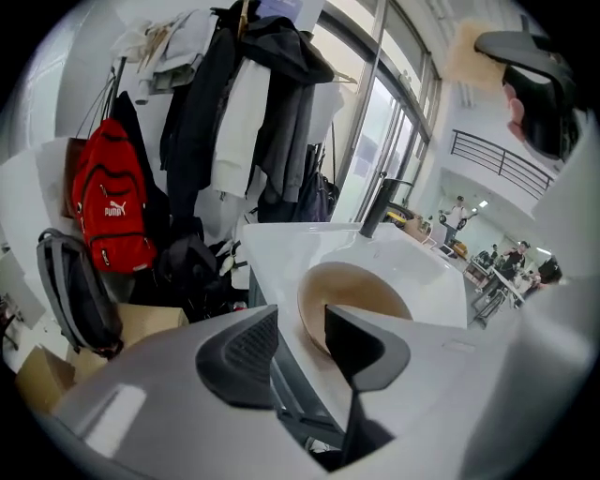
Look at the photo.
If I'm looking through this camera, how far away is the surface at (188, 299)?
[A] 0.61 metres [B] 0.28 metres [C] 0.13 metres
A

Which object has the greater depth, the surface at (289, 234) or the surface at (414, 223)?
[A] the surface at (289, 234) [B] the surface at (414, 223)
B

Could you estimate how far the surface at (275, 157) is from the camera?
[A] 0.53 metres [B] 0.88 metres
A

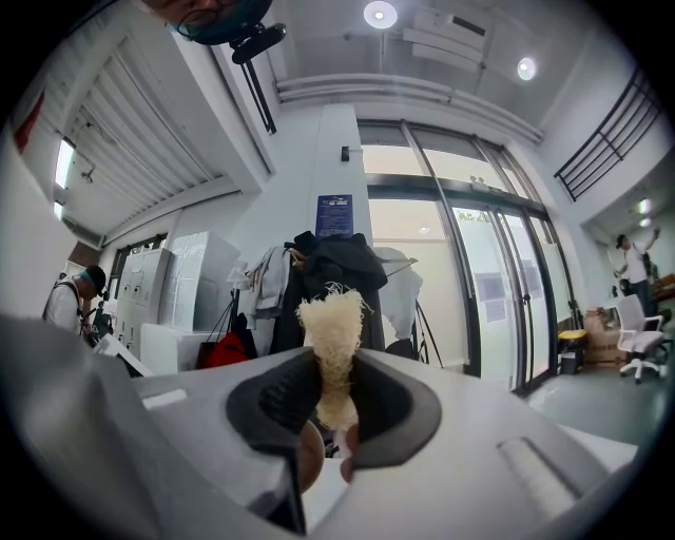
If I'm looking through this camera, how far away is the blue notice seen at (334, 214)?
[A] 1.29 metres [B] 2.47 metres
A

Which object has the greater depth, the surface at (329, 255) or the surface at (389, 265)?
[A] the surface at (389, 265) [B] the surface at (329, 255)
A

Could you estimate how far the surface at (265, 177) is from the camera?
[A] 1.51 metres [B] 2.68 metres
A

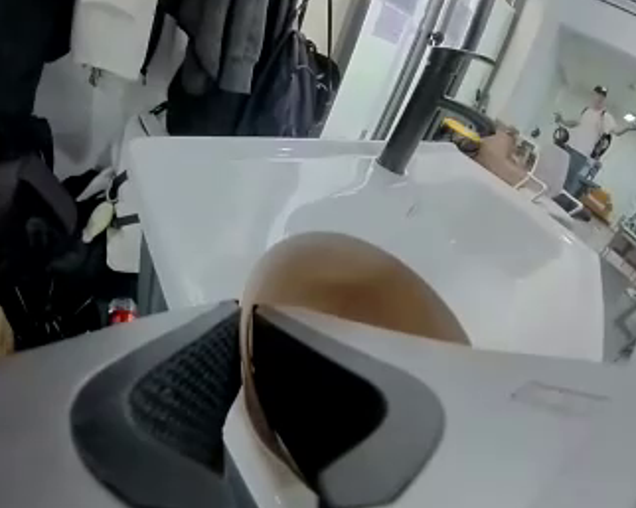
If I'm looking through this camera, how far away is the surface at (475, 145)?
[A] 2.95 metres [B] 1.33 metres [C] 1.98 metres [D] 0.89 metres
A

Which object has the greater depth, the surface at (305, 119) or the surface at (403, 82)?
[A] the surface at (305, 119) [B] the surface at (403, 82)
B

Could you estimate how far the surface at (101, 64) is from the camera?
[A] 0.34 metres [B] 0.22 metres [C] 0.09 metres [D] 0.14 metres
A

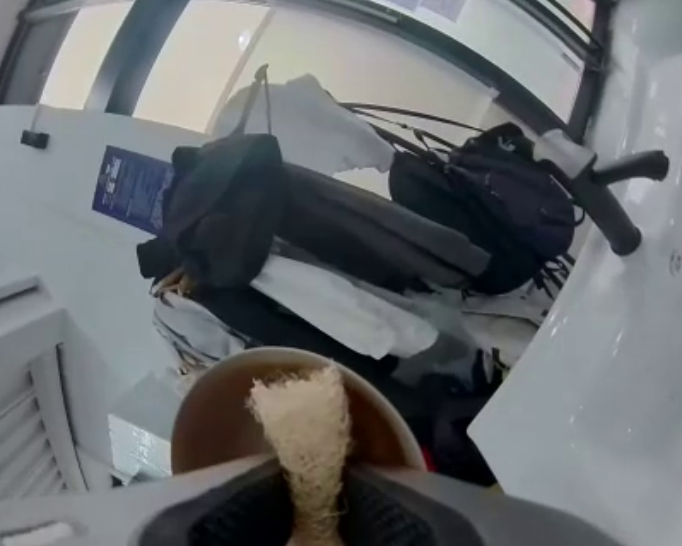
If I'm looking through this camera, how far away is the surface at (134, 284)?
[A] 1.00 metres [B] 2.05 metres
A

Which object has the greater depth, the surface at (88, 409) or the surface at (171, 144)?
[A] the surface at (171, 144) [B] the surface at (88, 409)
B

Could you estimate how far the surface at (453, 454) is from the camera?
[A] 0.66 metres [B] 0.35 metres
A

